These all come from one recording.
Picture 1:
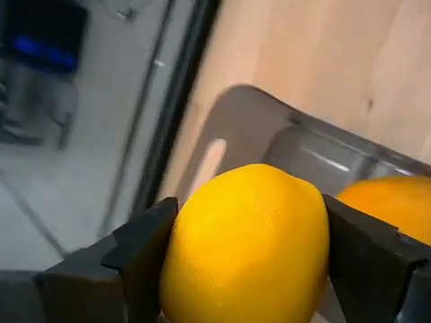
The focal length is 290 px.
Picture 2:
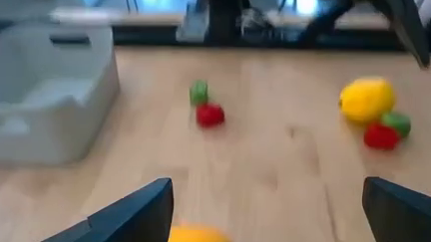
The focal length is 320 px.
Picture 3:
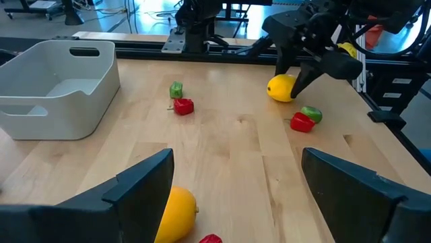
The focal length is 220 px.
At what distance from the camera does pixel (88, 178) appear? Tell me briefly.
The camera is 10.9 inches from pixel (88, 178).
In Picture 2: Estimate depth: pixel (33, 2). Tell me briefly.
Roughly 136.2 inches from the viewpoint.
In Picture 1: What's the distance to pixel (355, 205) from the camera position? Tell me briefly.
Estimated at 6.1 inches.
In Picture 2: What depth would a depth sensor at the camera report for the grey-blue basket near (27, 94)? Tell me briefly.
Its depth is about 18.7 inches.
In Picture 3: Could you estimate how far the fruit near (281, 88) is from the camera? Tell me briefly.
Around 15.8 inches.
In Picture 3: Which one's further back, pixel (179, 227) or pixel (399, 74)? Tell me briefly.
Pixel (399, 74) lies farther out.
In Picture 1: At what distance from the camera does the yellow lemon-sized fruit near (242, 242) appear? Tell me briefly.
About 3.0 inches.
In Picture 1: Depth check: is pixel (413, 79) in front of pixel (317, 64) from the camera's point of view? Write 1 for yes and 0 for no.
1
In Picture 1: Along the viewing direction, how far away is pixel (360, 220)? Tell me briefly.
About 3.3 inches from the camera.
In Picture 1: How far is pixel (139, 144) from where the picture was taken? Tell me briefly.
Pixel (139, 144) sits about 65.5 inches away.
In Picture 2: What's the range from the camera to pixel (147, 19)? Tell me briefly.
It's 26.2 inches away.
